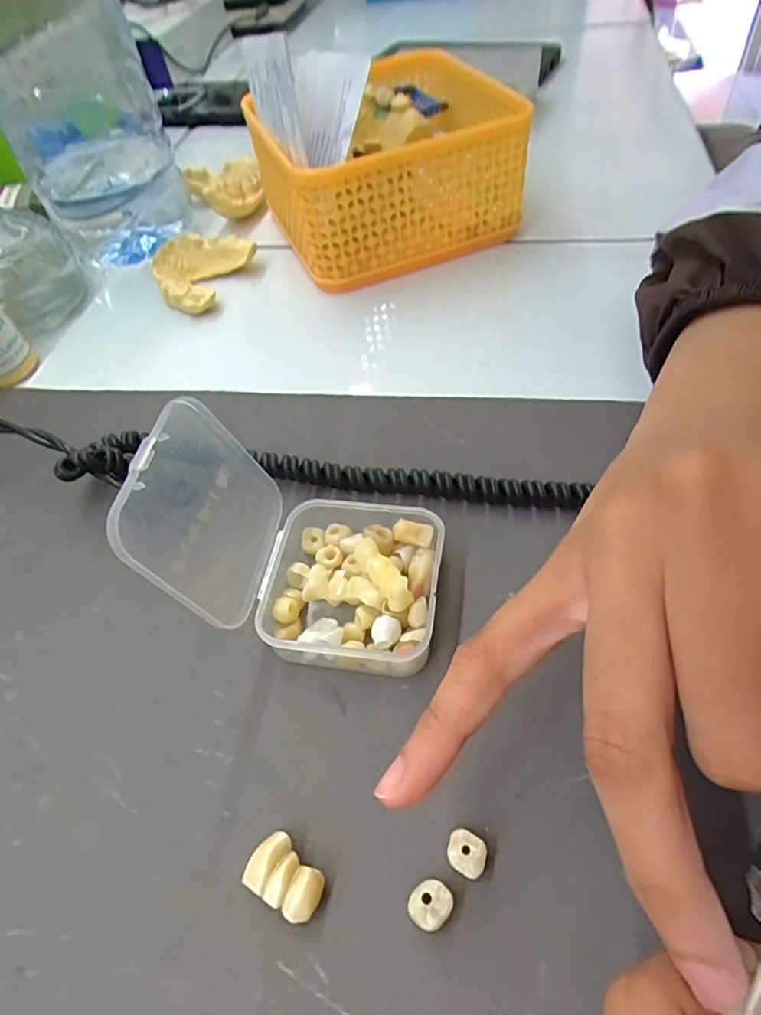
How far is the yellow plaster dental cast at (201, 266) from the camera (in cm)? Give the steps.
Edge pixels: (151, 263), (250, 263)
True span ≈ 5.7 cm
Apparent span = 250 - 151 = 99 px
Focal length ≈ 570 px
Distance from the camera = focal length * true span / apparent span = 570 * 5.7 / 99 = 32.8 cm
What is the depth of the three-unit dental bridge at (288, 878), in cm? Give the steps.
Edge pixels: (254, 850), (319, 905)
True span ≈ 2.2 cm
Apparent span = sqrt((319 - 254)^2 + (905 - 850)^2) = 85 px
Distance from the camera = focal length * true span / apparent span = 570 * 2.2 / 85 = 14.8 cm
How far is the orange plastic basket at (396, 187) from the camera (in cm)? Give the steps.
Edge pixels: (262, 188), (533, 112)
True span ≈ 16.5 cm
Apparent span = sqrt((533 - 262)^2 + (188 - 112)^2) = 281 px
Distance from the camera = focal length * true span / apparent span = 570 * 16.5 / 281 = 33.5 cm
